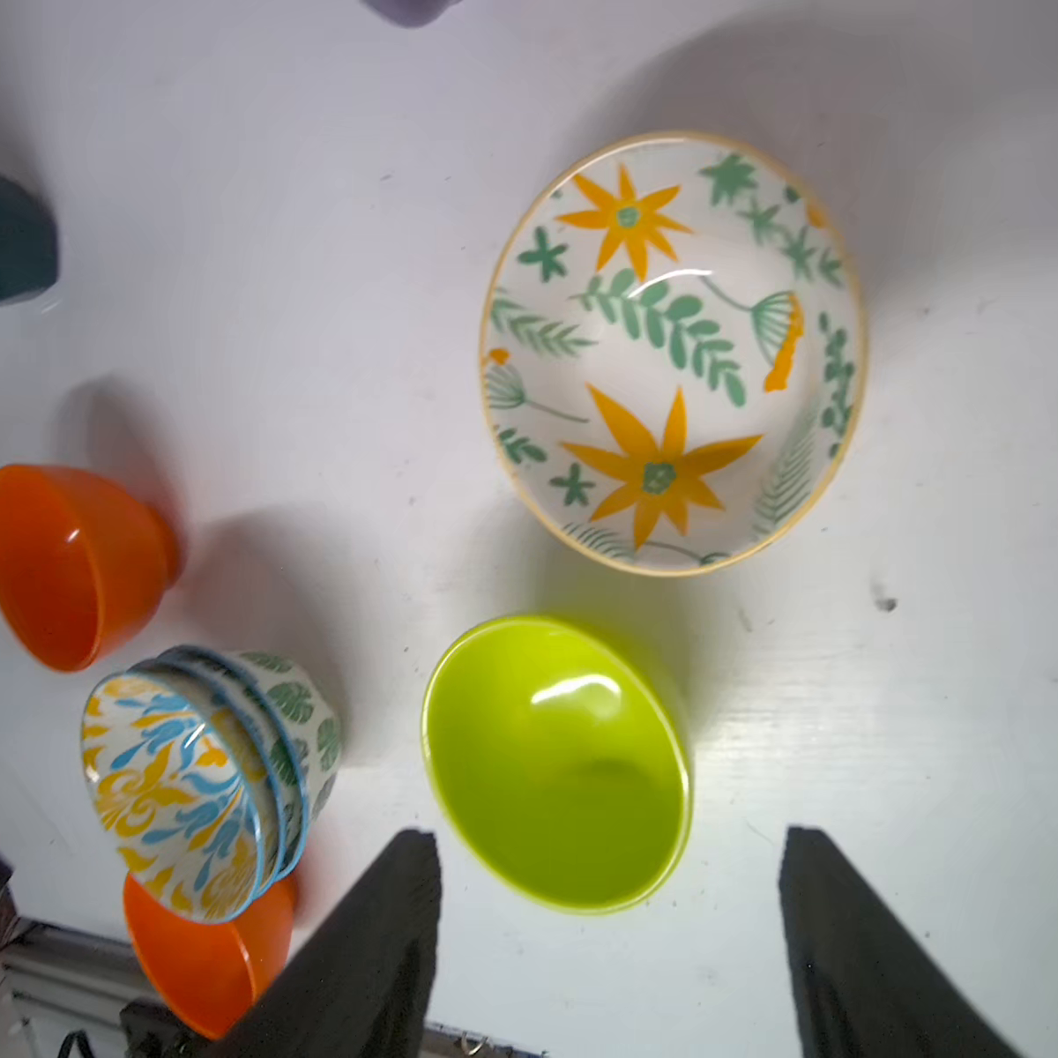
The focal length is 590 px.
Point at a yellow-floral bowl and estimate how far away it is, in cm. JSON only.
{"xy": [673, 314], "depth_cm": 22.9}
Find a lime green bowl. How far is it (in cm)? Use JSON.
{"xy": [555, 762], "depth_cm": 26.5}
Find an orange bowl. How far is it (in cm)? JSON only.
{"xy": [209, 967], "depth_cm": 36.5}
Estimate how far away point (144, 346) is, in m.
0.344
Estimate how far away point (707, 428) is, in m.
0.230
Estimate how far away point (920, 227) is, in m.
0.193
